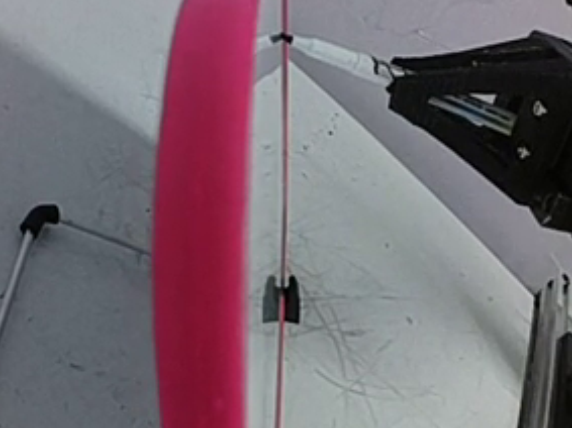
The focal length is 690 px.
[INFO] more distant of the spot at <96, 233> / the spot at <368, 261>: the spot at <368, 261>
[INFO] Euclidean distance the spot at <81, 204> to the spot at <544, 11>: 50.4 centimetres
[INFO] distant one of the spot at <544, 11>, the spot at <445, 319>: the spot at <544, 11>
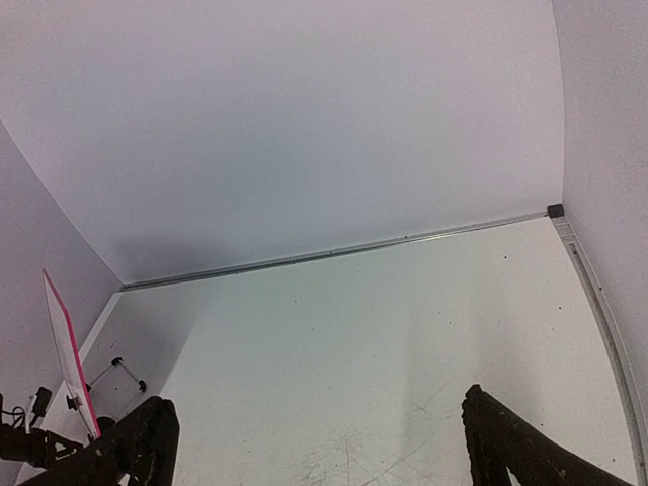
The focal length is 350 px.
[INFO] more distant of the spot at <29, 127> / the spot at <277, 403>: the spot at <29, 127>
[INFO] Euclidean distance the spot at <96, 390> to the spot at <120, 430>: 75.6 centimetres
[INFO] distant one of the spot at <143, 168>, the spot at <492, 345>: the spot at <143, 168>
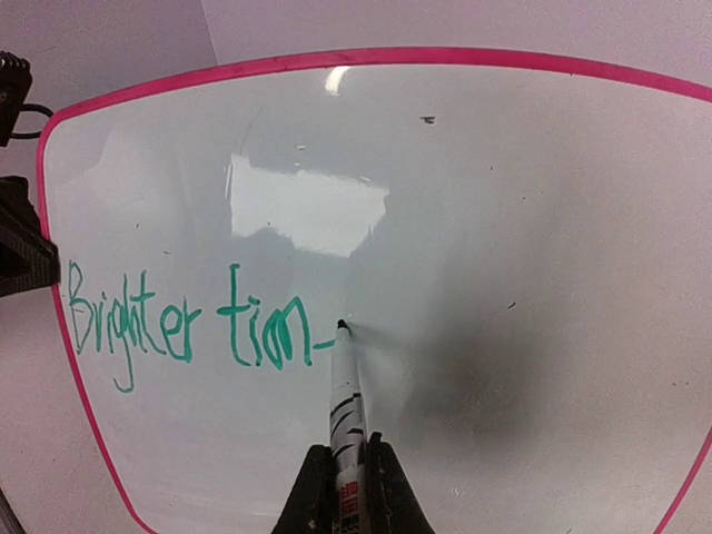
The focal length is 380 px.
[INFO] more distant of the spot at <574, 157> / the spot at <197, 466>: the spot at <197, 466>
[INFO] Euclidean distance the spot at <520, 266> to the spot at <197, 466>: 18.1 centimetres
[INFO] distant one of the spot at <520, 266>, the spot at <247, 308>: the spot at <247, 308>
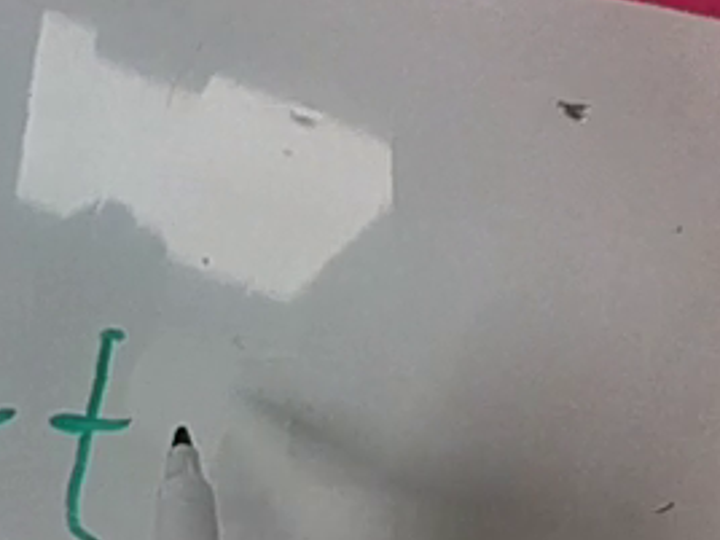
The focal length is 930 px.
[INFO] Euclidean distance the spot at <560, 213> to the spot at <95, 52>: 8.0 centimetres
